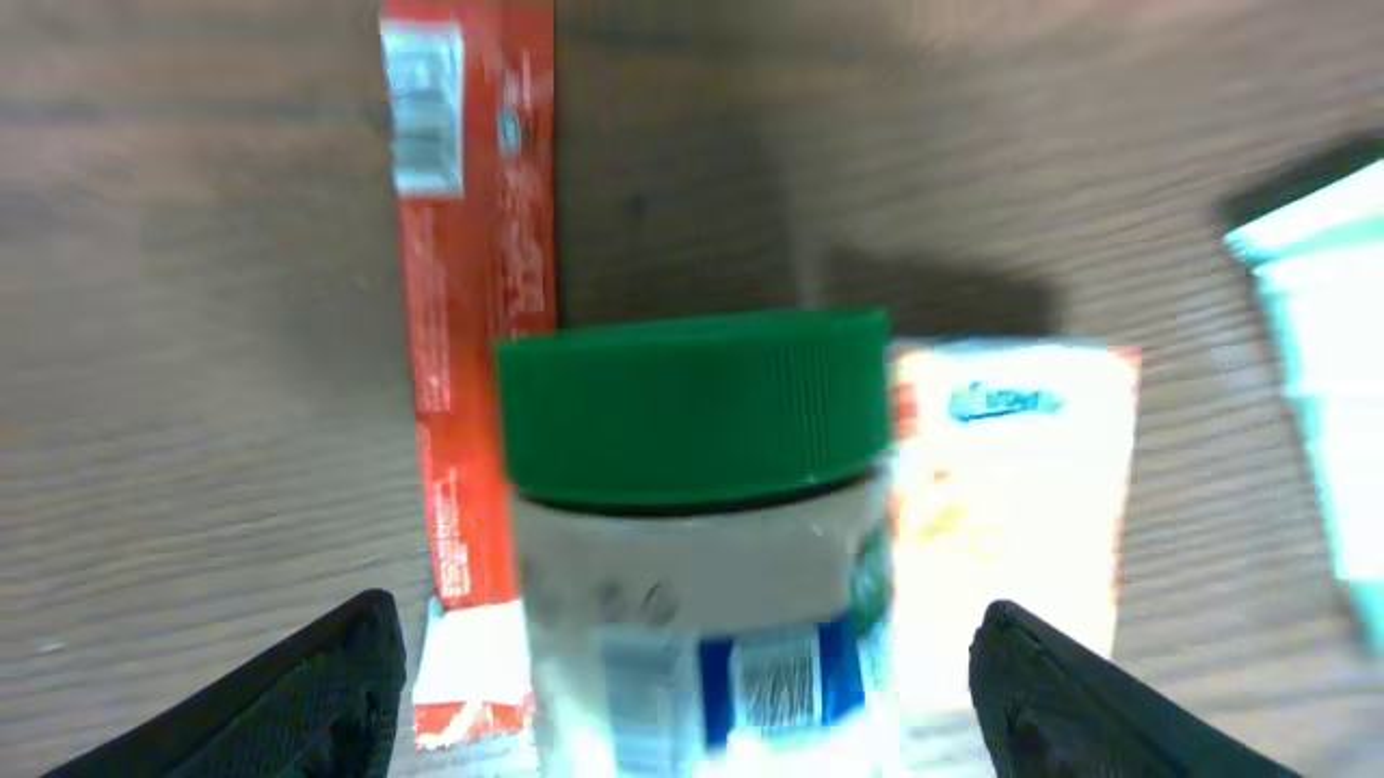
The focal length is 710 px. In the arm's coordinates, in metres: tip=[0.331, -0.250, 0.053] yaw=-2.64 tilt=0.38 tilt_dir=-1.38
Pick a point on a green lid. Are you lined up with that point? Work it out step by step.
Green lid: at (719, 409)
Spot straight below the gripper: (689, 638)
Offset right in the picture ~ 0.003 m
Offset up in the picture ~ 0.032 m
Picture right, in the arm's axes = (cos(yaw), sin(yaw)) = (cos(-2.64), sin(-2.64)) = (-0.877, -0.481)
Picture up, in the arm's axes = (-sin(yaw), cos(yaw)) = (0.481, -0.877)
Move = offset right * picture right + offset up * picture up = 0.003 * (-0.877, -0.481) + 0.032 * (0.481, -0.877) = (0.013, -0.030) m
Goal = tip + move = (0.331, -0.250) + (0.013, -0.030) = (0.344, -0.280) m
Length of the move = sqrt(0.013**2 + (-0.030)**2) = 0.033 m
Lined up (within 0.02 m)? 0.033 >= 0.02, so no
